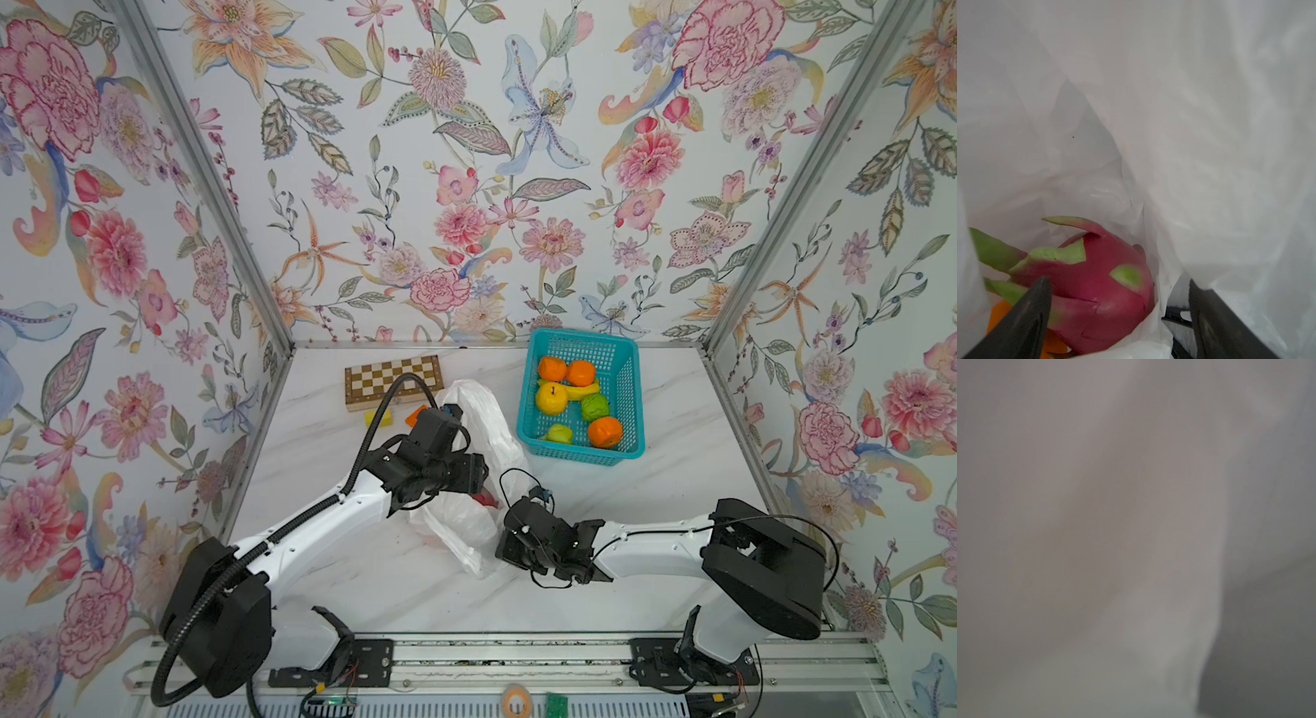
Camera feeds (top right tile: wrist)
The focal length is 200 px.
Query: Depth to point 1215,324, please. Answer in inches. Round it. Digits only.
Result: 3
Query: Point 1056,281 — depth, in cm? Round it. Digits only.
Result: 12
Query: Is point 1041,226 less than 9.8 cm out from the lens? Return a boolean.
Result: False
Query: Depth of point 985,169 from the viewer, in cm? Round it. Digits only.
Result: 19
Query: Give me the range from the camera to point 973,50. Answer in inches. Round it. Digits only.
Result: 8
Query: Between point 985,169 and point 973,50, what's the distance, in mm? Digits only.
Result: 118
